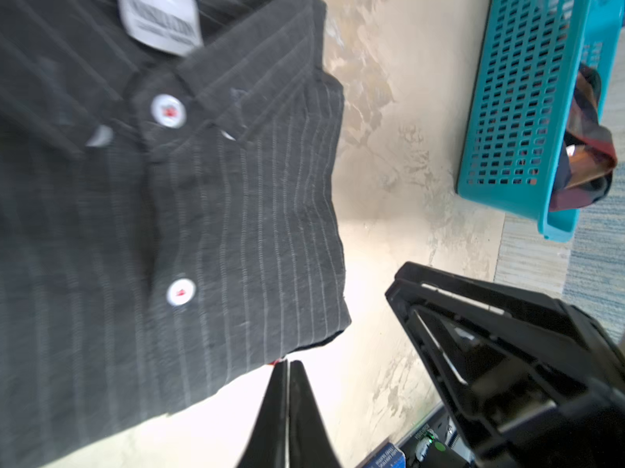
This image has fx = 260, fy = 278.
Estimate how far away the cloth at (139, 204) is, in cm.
10.5
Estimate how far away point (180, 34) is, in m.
0.11
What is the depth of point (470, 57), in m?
0.35
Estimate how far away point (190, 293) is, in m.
0.12
